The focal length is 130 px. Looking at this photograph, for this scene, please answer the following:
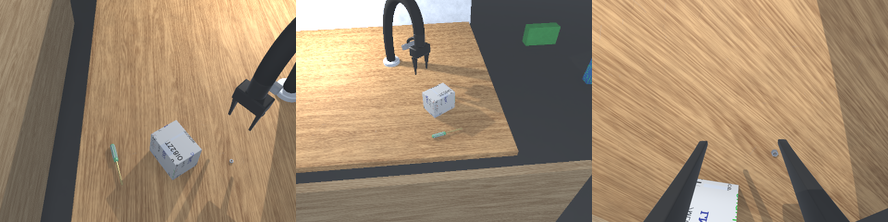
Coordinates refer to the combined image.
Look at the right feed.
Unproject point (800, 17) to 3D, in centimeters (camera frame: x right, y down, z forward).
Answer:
(6.5, -9.9, 13.6)

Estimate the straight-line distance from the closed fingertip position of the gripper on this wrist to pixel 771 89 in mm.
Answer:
86

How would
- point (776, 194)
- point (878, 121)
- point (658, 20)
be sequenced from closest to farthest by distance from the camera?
point (658, 20) → point (878, 121) → point (776, 194)

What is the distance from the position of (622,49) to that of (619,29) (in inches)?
0.82

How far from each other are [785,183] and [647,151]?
251mm

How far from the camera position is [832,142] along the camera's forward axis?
0.194 m

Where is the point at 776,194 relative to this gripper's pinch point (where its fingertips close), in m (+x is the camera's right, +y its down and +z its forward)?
(0.068, 0.134, 0.132)

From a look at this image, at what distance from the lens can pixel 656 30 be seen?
0.147 m

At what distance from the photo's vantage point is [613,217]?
304 millimetres

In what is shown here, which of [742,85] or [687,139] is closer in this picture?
[742,85]

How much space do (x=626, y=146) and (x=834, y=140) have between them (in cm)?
33.8

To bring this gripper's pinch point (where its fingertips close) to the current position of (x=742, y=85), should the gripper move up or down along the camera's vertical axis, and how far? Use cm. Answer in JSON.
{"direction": "up", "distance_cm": 6.1}

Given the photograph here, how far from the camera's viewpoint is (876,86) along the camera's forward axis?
0.160 m

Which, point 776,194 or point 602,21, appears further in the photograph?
point 776,194

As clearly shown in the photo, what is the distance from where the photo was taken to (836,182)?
0.744 feet

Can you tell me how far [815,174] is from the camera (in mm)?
221

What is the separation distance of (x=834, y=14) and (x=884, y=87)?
0.111m

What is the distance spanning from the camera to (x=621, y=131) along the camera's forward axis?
20.5 centimetres

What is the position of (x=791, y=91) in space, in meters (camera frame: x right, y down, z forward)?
(0.067, -0.026, 0.167)

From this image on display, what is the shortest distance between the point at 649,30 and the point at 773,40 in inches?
5.69

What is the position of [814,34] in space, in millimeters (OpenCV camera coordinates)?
(82, -85, 141)

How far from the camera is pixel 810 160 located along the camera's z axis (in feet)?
0.690

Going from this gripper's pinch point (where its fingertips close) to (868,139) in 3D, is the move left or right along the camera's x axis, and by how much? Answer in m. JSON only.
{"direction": "right", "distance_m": 0.190}

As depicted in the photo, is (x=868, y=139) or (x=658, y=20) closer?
(x=658, y=20)

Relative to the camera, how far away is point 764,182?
9.25 inches

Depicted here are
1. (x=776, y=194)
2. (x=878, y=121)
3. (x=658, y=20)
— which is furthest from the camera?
(x=776, y=194)

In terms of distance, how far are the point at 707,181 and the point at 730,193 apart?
4.9 centimetres
